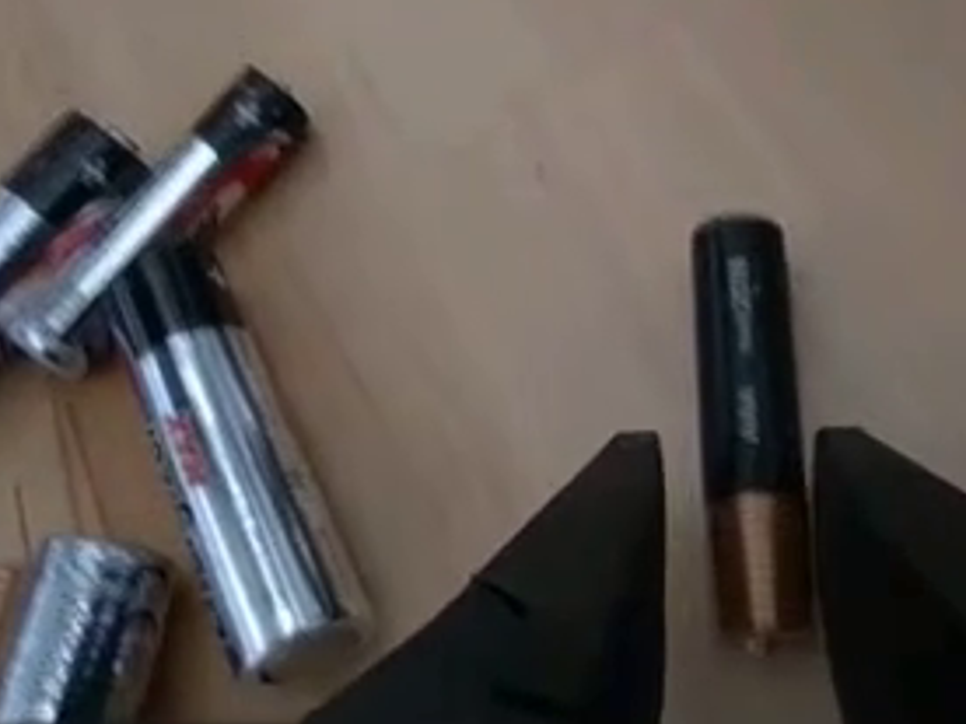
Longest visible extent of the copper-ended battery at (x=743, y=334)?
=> Around 4.3 cm long.
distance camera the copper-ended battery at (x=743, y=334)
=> Close to 11.3 cm.
